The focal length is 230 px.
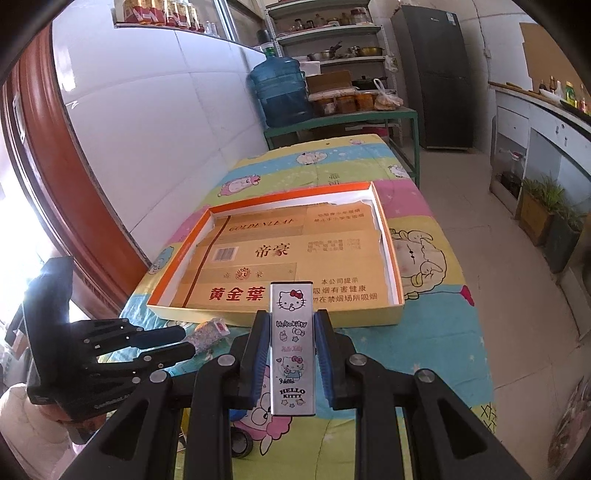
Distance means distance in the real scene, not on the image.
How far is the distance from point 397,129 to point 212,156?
195.0 centimetres

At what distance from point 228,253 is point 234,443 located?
0.256m

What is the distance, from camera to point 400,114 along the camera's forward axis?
86.9 cm

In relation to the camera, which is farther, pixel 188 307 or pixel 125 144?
pixel 125 144

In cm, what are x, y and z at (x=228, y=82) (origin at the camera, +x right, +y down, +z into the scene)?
(-26.8, -73.4, 70.9)

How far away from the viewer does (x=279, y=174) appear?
0.527 m

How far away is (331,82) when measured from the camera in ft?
3.096

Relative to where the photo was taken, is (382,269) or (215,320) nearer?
(215,320)

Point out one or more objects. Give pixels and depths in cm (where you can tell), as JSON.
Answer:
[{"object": "blue water jug", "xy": [279, 90]}, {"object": "dark refrigerator", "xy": [441, 74]}, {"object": "green bench", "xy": [345, 116], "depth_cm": 94.9}]

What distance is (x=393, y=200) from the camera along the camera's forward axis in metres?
0.334

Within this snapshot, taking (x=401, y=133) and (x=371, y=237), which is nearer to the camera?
(x=371, y=237)

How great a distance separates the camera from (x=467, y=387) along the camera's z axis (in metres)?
0.122

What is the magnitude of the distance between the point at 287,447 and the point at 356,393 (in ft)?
0.417

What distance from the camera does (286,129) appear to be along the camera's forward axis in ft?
3.417

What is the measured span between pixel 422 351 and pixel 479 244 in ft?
3.386

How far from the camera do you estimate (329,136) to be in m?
1.667

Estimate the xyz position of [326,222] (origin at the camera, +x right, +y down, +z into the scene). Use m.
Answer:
(0.049, -0.052, 0.326)

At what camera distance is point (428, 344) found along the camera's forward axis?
166mm
